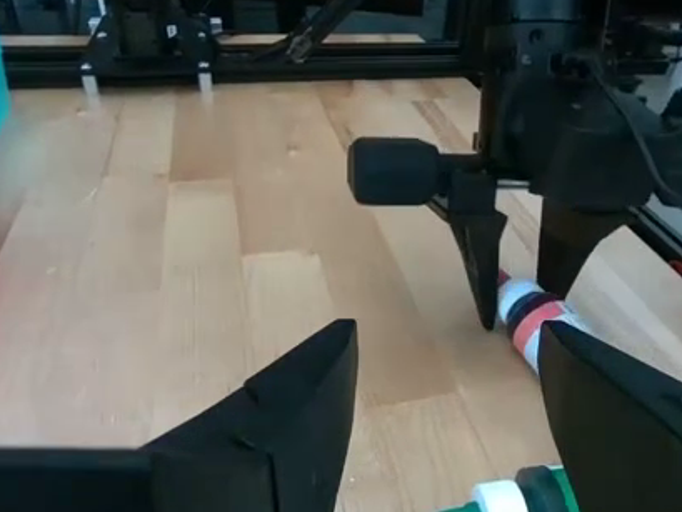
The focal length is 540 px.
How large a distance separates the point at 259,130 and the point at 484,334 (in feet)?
0.970

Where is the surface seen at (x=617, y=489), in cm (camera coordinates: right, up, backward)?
(3.8, -3.3, -7.1)

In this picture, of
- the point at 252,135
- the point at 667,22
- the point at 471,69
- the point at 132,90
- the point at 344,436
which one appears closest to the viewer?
the point at 344,436

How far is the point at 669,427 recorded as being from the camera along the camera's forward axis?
0.060 meters

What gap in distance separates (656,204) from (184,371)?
385mm

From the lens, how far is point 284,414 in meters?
0.068

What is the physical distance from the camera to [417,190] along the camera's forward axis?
0.250 meters

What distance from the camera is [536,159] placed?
9.19 inches

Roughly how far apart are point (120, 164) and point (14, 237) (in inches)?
4.14

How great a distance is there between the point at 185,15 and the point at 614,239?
1.604ft

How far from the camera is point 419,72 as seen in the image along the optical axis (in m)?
0.625

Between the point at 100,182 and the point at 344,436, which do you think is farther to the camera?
the point at 100,182

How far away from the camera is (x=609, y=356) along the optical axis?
0.272 ft

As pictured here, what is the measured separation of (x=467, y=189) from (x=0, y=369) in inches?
9.44

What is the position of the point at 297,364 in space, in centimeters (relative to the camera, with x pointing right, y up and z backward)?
(-0.6, -1.7, -8.4)

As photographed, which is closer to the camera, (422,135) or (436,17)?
(422,135)

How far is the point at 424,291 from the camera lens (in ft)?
1.068

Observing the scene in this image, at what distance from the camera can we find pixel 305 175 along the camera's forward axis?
43.3 cm

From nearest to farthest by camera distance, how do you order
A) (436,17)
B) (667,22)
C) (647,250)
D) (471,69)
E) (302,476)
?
1. (302,476)
2. (667,22)
3. (647,250)
4. (471,69)
5. (436,17)

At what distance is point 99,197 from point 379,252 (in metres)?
0.205

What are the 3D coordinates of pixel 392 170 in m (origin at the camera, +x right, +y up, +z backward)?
(0.024, 0.039, -0.246)

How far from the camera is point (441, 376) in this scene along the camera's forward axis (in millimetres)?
273

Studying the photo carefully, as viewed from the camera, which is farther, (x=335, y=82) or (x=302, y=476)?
(x=335, y=82)
